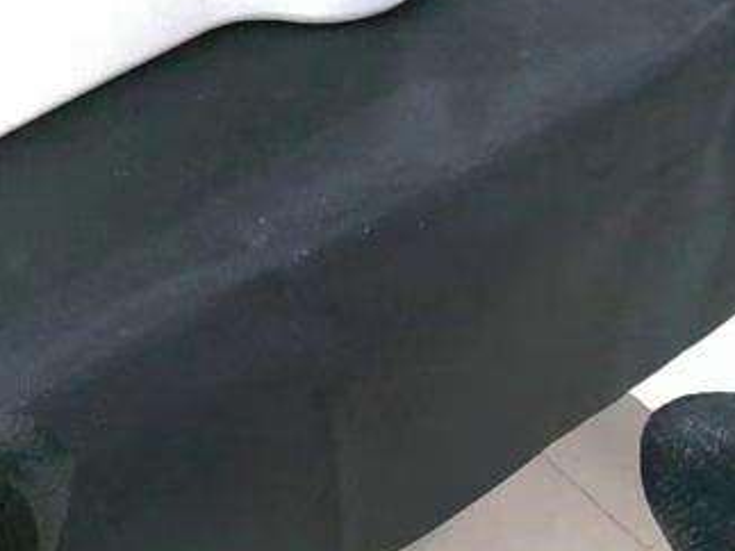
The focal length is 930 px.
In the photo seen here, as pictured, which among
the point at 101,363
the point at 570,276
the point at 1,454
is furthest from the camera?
the point at 570,276

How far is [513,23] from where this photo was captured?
8.73 inches

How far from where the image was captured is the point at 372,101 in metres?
0.203

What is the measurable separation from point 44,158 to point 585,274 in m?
0.127

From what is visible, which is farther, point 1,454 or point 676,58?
point 676,58

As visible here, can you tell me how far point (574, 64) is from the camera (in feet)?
0.701

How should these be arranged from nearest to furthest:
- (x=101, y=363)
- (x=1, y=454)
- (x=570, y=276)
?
(x=1, y=454)
(x=101, y=363)
(x=570, y=276)

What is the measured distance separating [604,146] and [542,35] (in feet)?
0.099

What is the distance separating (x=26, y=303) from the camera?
167mm

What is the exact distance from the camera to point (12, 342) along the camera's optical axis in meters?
0.161

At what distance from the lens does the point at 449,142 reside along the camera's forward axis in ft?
0.650

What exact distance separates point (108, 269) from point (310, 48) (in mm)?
74

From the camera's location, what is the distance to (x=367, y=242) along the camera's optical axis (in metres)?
0.185

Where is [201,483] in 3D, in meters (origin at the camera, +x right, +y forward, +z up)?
(-0.033, 0.182, -0.042)

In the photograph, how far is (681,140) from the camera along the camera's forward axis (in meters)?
0.226

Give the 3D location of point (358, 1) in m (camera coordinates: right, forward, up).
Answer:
(-0.002, 0.209, 0.060)

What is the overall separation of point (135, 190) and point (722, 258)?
0.164m

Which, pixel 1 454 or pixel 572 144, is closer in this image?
pixel 1 454

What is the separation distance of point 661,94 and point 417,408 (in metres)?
0.089

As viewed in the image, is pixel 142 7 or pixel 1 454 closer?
pixel 1 454

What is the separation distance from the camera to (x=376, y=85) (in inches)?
8.12

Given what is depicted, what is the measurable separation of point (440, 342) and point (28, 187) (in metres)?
0.093

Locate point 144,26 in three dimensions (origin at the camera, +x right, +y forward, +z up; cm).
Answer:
(-4.7, 19.4, 5.2)
